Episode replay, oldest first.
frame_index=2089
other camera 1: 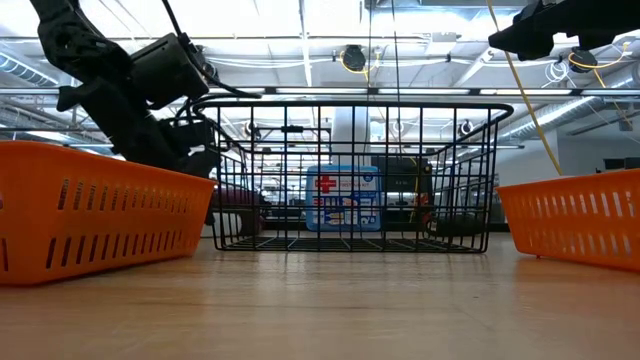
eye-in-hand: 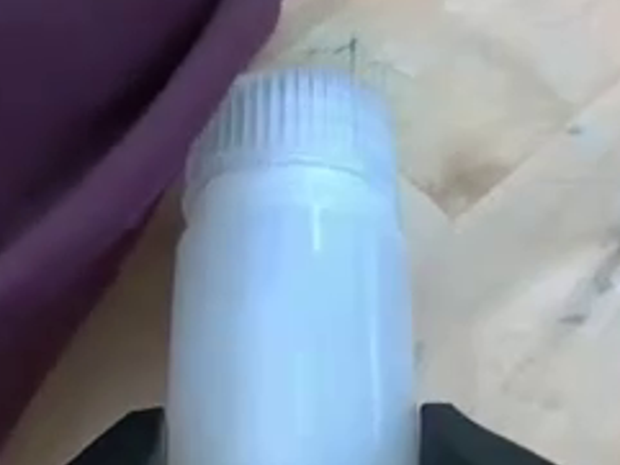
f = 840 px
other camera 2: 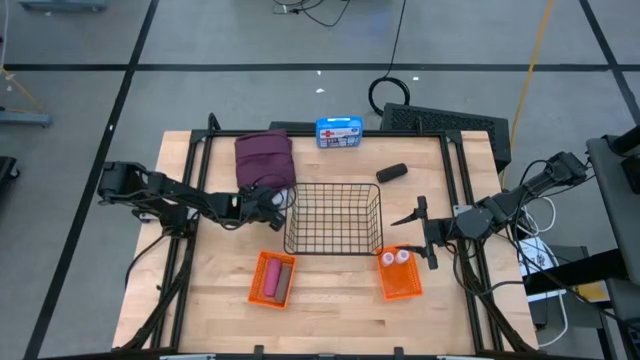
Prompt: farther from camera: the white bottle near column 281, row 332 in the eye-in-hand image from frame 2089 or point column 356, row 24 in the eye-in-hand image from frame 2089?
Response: point column 356, row 24 in the eye-in-hand image from frame 2089

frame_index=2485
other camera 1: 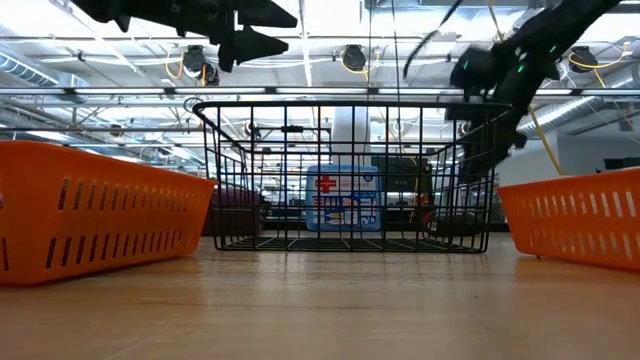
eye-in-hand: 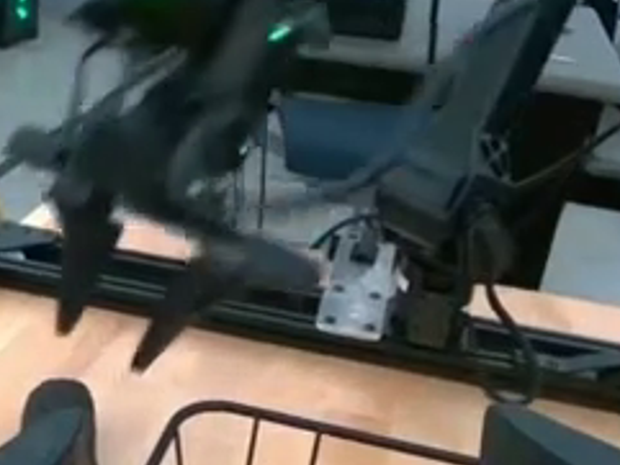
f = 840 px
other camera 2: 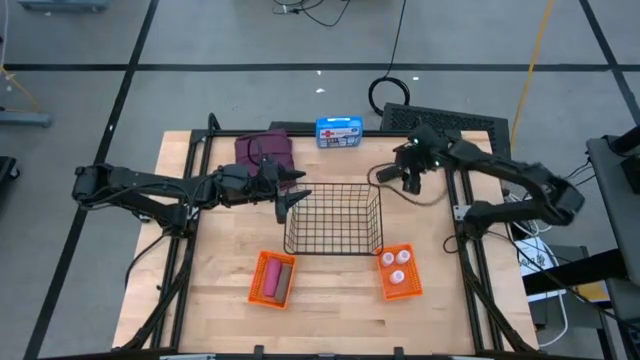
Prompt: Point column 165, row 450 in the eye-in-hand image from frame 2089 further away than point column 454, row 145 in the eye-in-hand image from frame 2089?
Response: no

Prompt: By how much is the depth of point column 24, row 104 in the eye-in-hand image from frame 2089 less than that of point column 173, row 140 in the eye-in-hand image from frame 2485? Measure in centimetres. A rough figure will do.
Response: 29 centimeters

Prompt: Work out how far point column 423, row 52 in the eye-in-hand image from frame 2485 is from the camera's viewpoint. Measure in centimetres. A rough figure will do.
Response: around 99 centimeters

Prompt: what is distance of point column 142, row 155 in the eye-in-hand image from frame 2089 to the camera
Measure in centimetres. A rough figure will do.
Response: around 10 centimeters

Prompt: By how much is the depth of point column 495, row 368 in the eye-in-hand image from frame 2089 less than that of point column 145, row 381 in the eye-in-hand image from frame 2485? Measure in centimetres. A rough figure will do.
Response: 43 centimeters

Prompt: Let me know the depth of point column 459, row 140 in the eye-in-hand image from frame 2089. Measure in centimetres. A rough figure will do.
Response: around 16 centimeters

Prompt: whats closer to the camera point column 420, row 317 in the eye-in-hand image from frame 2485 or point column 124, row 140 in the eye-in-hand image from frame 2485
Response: point column 124, row 140 in the eye-in-hand image from frame 2485

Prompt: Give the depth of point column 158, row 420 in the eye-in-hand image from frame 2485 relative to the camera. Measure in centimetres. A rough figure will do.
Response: around 53 centimeters

